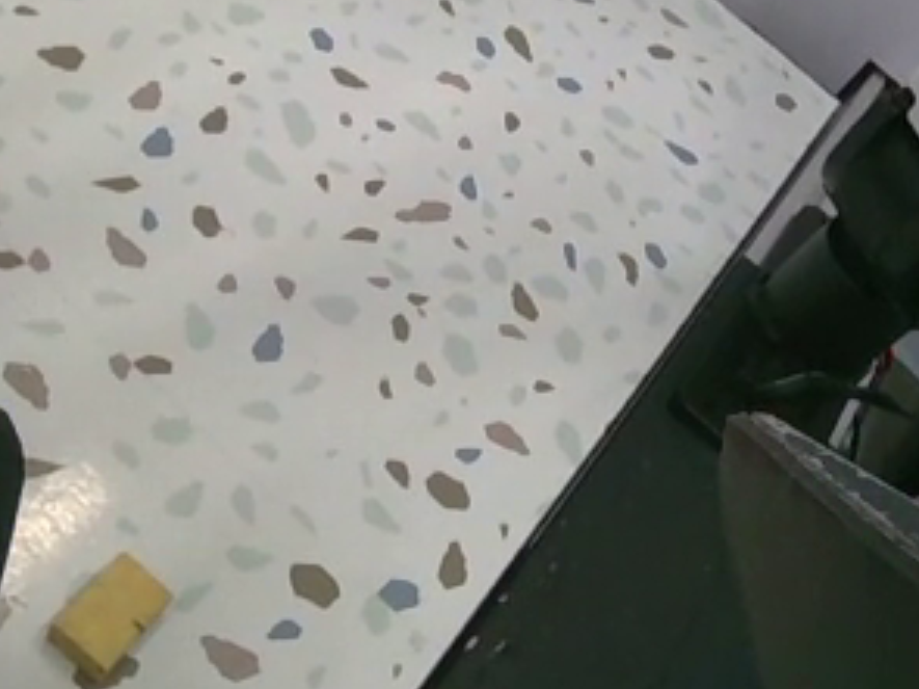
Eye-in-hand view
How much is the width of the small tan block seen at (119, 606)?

2 cm.

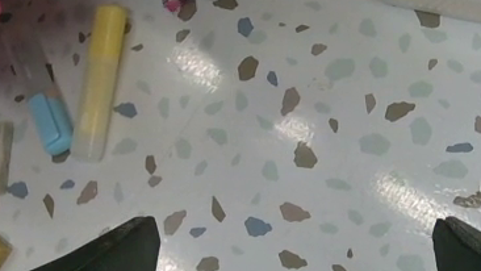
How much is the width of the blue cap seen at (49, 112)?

2 cm.

